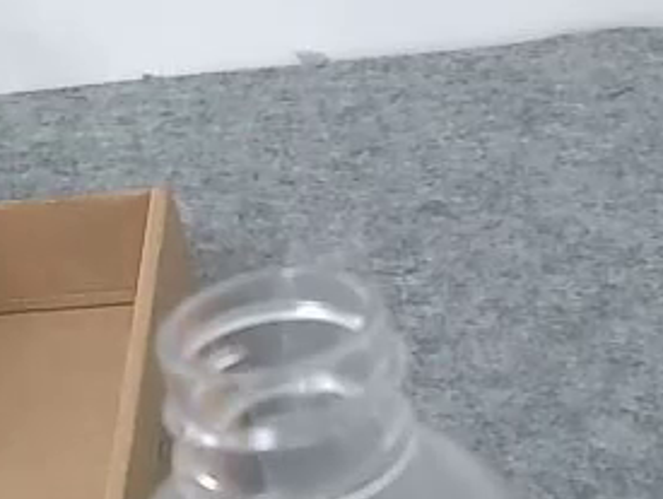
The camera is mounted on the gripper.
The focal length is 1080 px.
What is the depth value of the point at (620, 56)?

45.5 centimetres

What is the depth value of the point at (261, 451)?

10.0 centimetres

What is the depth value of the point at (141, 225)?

34.8 centimetres

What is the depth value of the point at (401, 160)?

42.2 centimetres

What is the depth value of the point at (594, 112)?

43.1 centimetres

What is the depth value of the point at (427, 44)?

47.0 centimetres

